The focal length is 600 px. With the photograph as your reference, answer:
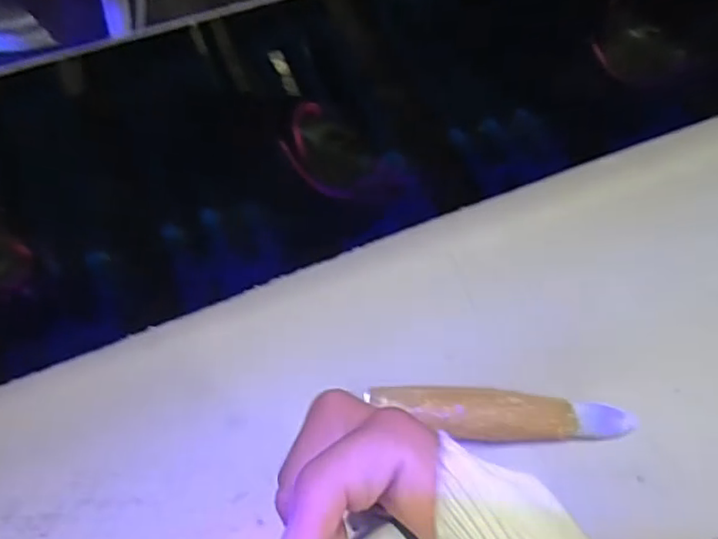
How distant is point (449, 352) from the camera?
40.9 centimetres

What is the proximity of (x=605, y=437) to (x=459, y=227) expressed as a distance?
0.171m

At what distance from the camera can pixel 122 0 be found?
1.311ft

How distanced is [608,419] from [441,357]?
0.363 ft

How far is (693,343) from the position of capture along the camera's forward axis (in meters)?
0.424

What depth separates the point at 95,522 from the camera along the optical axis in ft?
1.157

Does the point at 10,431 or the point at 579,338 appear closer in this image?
the point at 10,431

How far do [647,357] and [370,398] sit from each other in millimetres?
196

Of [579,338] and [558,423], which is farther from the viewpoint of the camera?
[579,338]

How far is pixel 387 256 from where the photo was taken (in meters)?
0.436

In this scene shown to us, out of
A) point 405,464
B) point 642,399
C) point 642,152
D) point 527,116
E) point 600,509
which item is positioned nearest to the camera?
point 405,464

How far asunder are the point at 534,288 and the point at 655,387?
10.1 centimetres

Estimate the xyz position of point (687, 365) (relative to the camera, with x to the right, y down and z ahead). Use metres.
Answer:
(0.223, 0.065, 0.417)

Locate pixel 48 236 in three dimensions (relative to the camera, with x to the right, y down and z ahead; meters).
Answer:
(-0.265, -0.028, 0.507)

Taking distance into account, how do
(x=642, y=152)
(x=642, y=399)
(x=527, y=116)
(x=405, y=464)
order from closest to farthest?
(x=405, y=464) → (x=642, y=399) → (x=642, y=152) → (x=527, y=116)

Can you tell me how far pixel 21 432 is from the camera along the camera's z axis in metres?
0.370

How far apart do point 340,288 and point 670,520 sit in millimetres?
248

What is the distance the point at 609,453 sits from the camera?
1.252 ft

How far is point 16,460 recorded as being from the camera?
14.32 inches

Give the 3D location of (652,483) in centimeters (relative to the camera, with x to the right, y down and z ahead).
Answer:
(18.0, 13.2, 37.6)

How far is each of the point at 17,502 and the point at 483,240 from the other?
1.145 feet

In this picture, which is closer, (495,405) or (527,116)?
(495,405)

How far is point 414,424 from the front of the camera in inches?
6.56
